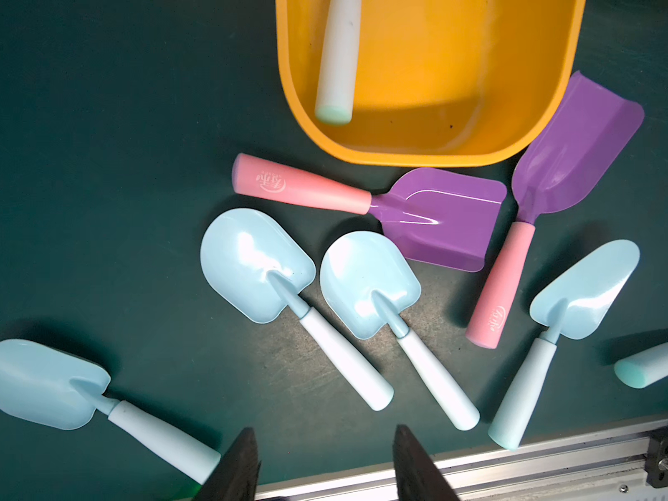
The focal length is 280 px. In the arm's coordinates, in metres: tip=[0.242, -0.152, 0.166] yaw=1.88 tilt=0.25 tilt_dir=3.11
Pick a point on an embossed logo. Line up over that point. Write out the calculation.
Embossed logo: at (270, 181)
Going straight down, the gripper lands at: (312, 282)
Offset right in the image ≈ -0.029 m
Offset up in the image ≈ 0.076 m
Image right, in the arm's axes = (cos(yaw), sin(yaw)) = (cos(1.88), sin(1.88)) = (-0.304, 0.953)
Image up, in the arm's axes = (-sin(yaw), cos(yaw)) = (-0.953, -0.304)
Move = offset right × image right + offset up × image up = -0.029 × (-0.304, 0.953) + 0.076 × (-0.953, -0.304) = (-0.064, -0.051) m
Goal = tip + move = (0.242, -0.152) + (-0.064, -0.051) = (0.178, -0.203) m
Length of the move = √((-0.064)² + (-0.051)²) = 0.082 m
Lined up to begin with (within 0.02 m)? 0.082 ≥ 0.02, so no
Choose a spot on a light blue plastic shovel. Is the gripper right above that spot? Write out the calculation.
Light blue plastic shovel: at (570, 307)
Going straight down, the gripper lands at: (312, 282)
Offset right in the image ≈ 0.242 m
Offset up in the image ≈ -0.028 m
Image right, in the arm's axes = (cos(yaw), sin(yaw)) = (cos(1.88), sin(1.88)) = (-0.304, 0.953)
Image up, in the arm's axes = (-sin(yaw), cos(yaw)) = (-0.953, -0.304)
Move = offset right × image right + offset up × image up = 0.242 × (-0.304, 0.953) + (-0.028) × (-0.953, -0.304) = (-0.047, 0.239) m
Goal = tip + move = (0.242, -0.152) + (-0.047, 0.239) = (0.195, 0.087) m
Length of the move = √((-0.047)² + 0.239²) = 0.244 m
Lined up (within 0.02 m)? 0.244 ≥ 0.02, so no
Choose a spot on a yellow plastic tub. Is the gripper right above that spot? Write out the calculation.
Yellow plastic tub: at (465, 67)
Going straight down, the gripper lands at: (312, 282)
Offset right in the image ≈ 0.117 m
Offset up in the image ≈ 0.156 m
Image right, in the arm's axes = (cos(yaw), sin(yaw)) = (cos(1.88), sin(1.88)) = (-0.304, 0.953)
Image up, in the arm's axes = (-sin(yaw), cos(yaw)) = (-0.953, -0.304)
Move = offset right × image right + offset up × image up = 0.117 × (-0.304, 0.953) + 0.156 × (-0.953, -0.304) = (-0.184, 0.064) m
Goal = tip + move = (0.242, -0.152) + (-0.184, 0.064) = (0.058, -0.088) m
Length of the move = √((-0.184)² + 0.064²) = 0.195 m
Lined up (within 0.02 m)? 0.195 ≥ 0.02, so no
